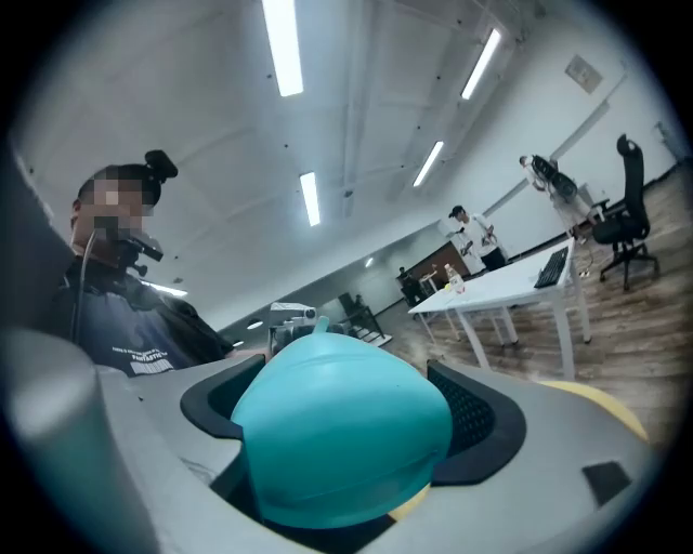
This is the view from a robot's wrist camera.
<question>Give the depth of point <444, 306> relative to the camera. Give it in m. Just the number.</question>
<answer>1.51</answer>
<question>I'm trying to figure out if point <197, 211> or point <324, 181> is closer to the camera. Which?</question>
<answer>point <197, 211></answer>
<question>I need the actual distance from point <324, 181> to point <338, 206>, not the on-screen one. Give it in m. Just the number.</question>
<answer>1.10</answer>
<question>Tell me how far into the scene point <475, 159> sits, measured from the camera. Give it in m. Just the number.</question>
<answer>3.29</answer>
<question>What's the z-distance of point <338, 206> from the camera, in m? Just the number.</question>
<answer>4.73</answer>
<question>Looking at this photo, what's the depth of point <364, 213>, in m? Just the number.</question>
<answer>5.56</answer>
